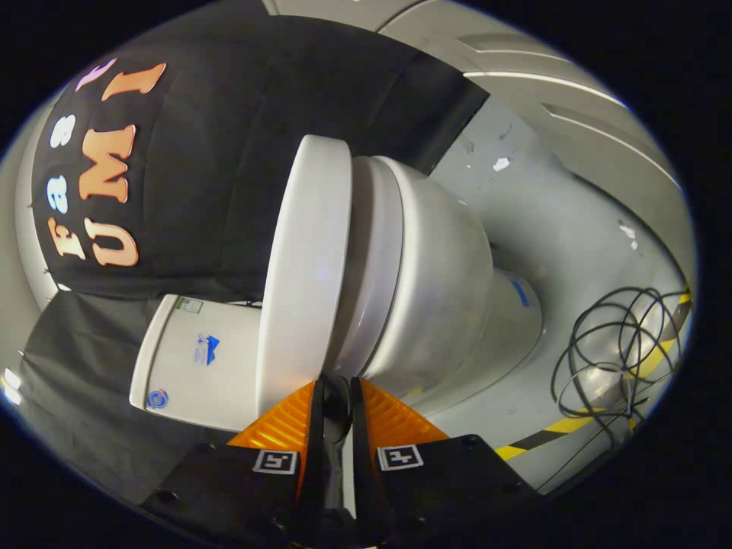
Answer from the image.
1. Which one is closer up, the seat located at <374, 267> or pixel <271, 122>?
The seat located at <374, 267>
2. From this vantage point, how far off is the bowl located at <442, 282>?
~139mm
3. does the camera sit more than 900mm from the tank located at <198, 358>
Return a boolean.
False
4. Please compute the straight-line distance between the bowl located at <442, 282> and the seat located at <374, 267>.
~42mm
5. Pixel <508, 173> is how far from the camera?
~505mm
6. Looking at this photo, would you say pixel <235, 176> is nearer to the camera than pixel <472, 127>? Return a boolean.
False
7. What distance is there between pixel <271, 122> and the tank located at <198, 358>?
~893mm
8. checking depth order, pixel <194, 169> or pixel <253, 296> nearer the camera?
Pixel <194, 169>
